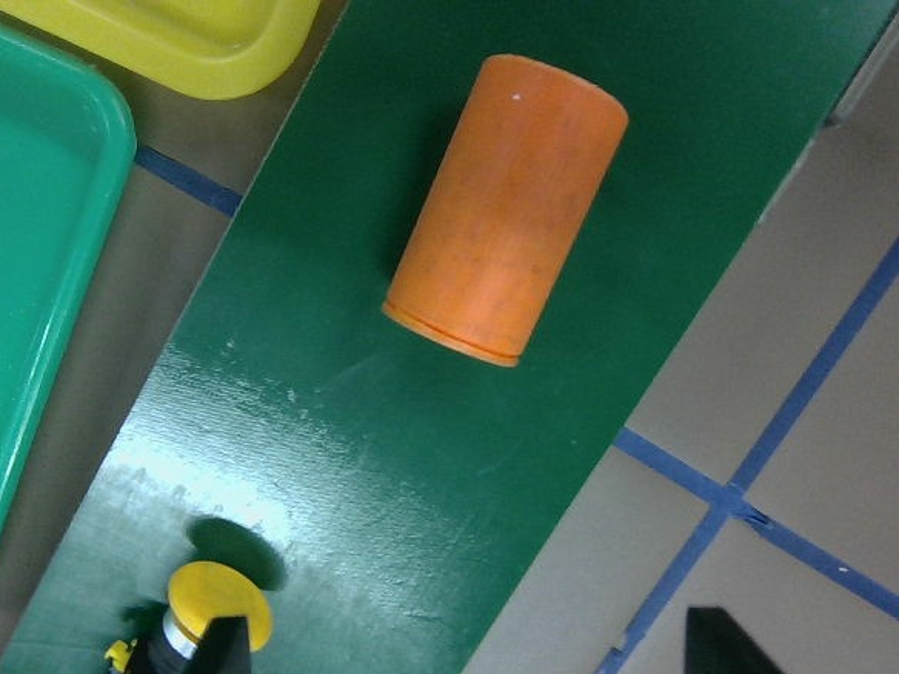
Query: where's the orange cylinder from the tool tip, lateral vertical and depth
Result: Right: 0.016 meters / up: 0.098 meters / forward: 0.053 meters
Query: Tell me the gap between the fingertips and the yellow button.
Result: 0.123 meters
